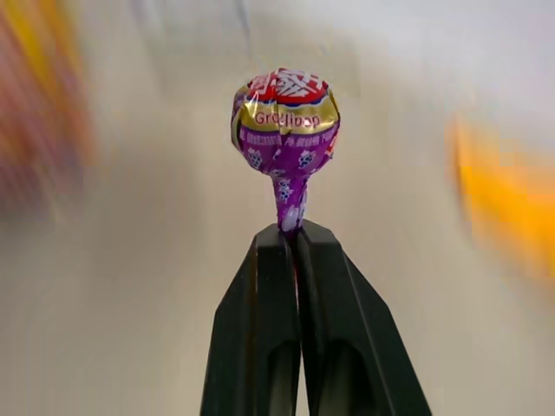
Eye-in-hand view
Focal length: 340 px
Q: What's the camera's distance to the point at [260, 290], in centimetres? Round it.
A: 7 centimetres.
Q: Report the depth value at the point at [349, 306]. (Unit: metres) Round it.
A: 0.06 metres.
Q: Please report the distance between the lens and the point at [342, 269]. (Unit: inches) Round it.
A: 3 inches.
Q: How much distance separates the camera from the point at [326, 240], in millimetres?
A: 83 millimetres.
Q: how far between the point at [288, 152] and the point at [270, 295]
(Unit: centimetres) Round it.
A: 3 centimetres.
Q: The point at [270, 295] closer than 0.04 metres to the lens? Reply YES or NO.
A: NO.
